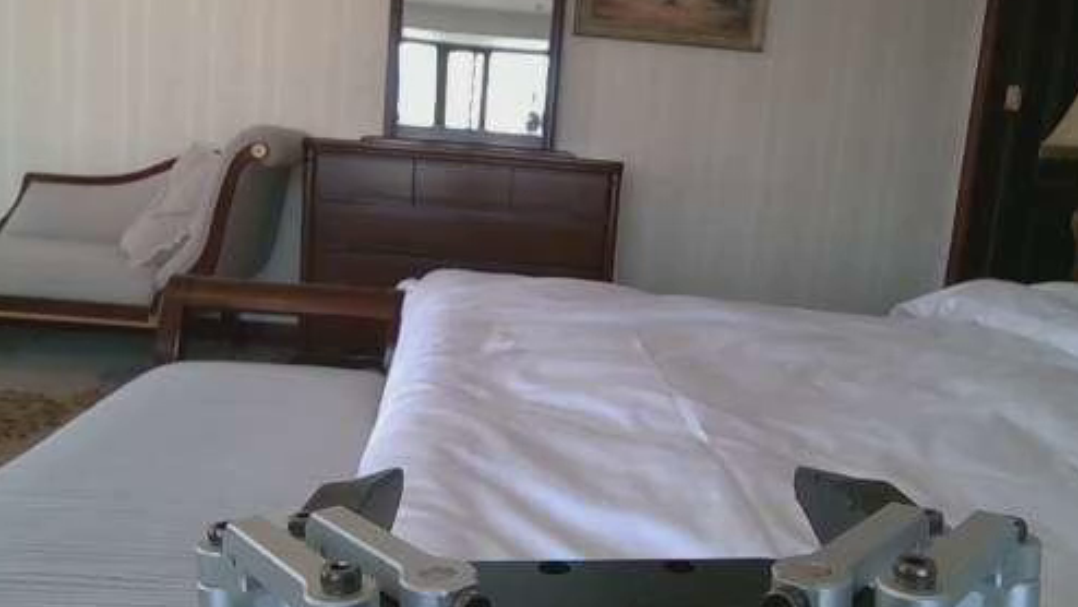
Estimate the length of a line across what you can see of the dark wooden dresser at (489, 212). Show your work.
True size ≈ 112.2 cm
Opposite edges: (306, 212), (616, 212)
Size in pixels = 616 - 306 = 310 px
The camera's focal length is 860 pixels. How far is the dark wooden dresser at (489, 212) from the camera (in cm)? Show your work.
Depth = focal length * true size / size in pixels = 860 * 112.2 / 310 = 311.3 cm
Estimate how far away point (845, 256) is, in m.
3.77
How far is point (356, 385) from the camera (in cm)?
152.4
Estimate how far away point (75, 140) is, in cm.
344.8
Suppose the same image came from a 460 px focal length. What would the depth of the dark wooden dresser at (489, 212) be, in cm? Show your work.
Depth = focal length * true size / size in pixels = 460 * 112.2 / 310 = 166.5 cm
